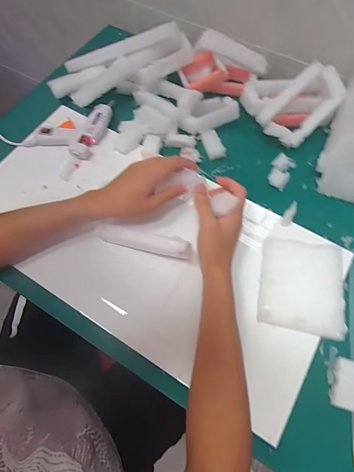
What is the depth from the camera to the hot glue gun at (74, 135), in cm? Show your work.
Opposite edges: (23, 145), (112, 113)
Real size across the view: about 17.6 cm
Size in pixels = sqrt((112 - 23)^2 + (145 - 113)^2) = 95 px
Focal length: about 300 px
Depth = focal length * real size / size in pixels = 300 * 17.6 / 95 = 55.6 cm
